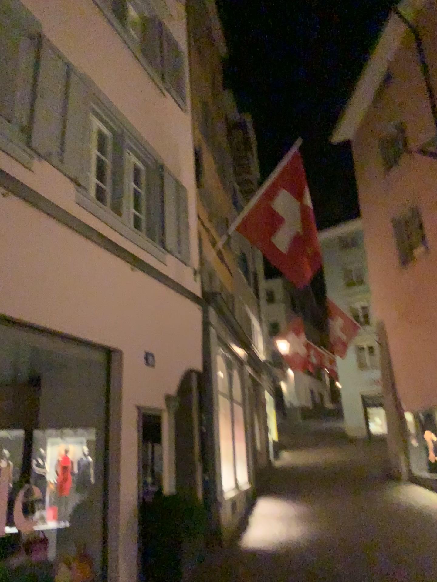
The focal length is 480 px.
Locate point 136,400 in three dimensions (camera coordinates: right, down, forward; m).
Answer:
(-0.82, 1.18, 4.93)

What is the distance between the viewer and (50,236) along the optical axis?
4156mm

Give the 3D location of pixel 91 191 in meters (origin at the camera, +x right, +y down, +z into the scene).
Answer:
(-1.26, -0.94, 4.84)

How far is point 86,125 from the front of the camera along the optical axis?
4.89 m

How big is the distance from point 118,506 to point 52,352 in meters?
1.57

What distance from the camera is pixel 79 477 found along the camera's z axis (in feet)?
14.8

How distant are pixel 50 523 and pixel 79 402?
1070mm

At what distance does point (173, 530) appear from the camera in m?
4.54

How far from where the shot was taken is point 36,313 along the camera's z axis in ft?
12.7

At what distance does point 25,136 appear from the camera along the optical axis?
4.07 metres

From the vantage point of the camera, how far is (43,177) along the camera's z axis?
4.18 m

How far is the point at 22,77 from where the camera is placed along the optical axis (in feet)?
13.6

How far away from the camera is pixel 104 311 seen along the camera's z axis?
15.6ft

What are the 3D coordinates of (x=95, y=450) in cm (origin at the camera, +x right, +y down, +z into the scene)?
(-118, 161, 470)
